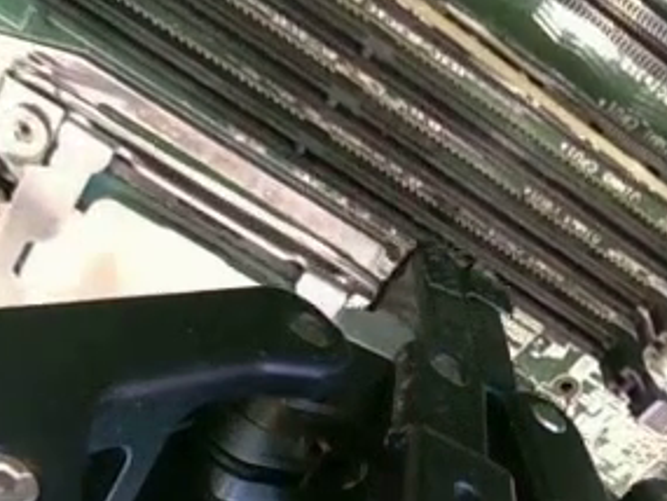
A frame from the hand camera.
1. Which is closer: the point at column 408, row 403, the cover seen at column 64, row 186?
The point at column 408, row 403
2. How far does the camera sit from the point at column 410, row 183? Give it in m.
Around 0.168 meters
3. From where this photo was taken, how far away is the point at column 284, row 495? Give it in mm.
Around 108 millimeters
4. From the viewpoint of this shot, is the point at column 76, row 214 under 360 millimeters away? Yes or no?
Yes
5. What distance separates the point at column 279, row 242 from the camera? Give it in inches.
Around 6.8 inches
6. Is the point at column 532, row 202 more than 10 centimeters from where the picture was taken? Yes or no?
Yes
